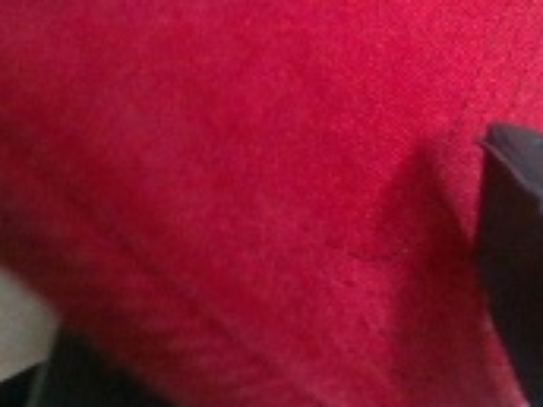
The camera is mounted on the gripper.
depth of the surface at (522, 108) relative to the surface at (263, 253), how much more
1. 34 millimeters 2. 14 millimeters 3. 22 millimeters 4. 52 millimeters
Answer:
1
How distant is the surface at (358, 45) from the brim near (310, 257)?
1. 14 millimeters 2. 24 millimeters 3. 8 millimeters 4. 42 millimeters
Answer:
4
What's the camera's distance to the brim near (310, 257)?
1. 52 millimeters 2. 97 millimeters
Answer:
2
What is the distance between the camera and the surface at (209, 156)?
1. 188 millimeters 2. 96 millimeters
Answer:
2
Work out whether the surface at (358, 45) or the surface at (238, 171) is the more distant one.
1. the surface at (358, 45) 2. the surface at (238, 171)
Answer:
1
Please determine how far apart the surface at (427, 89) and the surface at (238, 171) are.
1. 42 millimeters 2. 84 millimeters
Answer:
1
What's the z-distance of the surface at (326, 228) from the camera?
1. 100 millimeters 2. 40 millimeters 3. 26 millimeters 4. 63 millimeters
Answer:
1
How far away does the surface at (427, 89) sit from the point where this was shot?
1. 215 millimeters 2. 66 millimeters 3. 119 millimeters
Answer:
3
